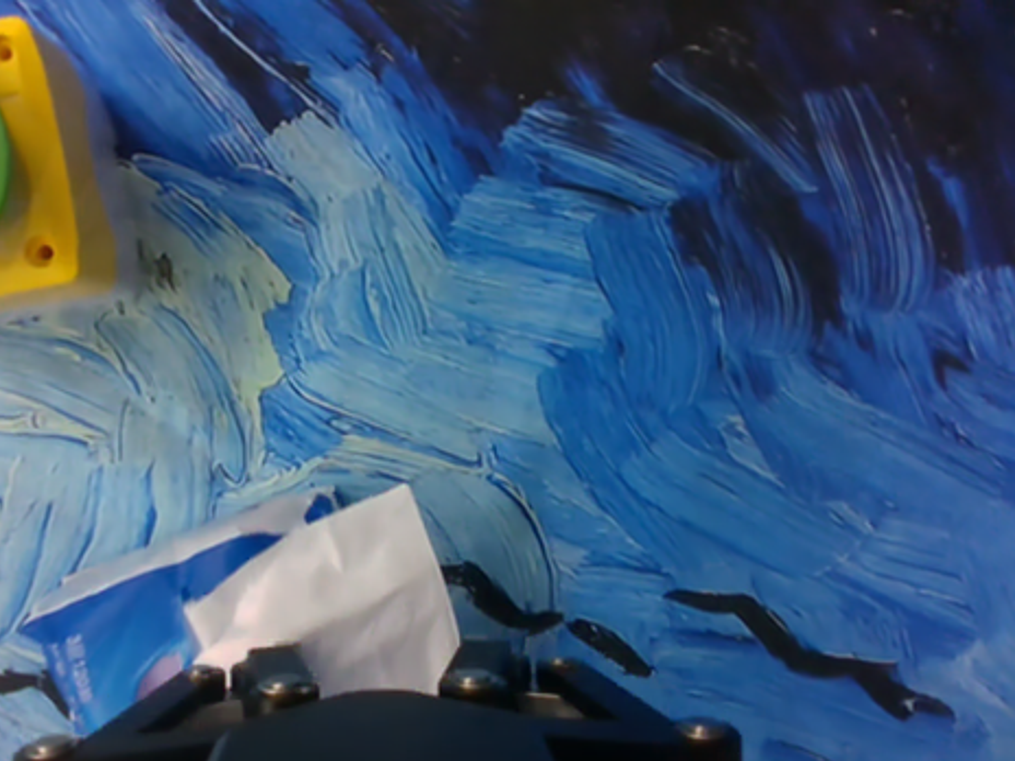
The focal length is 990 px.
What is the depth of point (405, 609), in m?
0.262
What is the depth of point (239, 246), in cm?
31.5
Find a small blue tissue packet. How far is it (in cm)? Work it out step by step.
Pixel: (110, 630)
Opposite edges: (53, 674), (310, 493)
Apparent span = √((310 - 53)² + (674 - 493)²) = 314 px
True span ≈ 8.4 cm
Distance = focal length · true span / apparent span = 990 · 8.4 / 314 = 26.5 cm
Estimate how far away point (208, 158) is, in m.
0.314
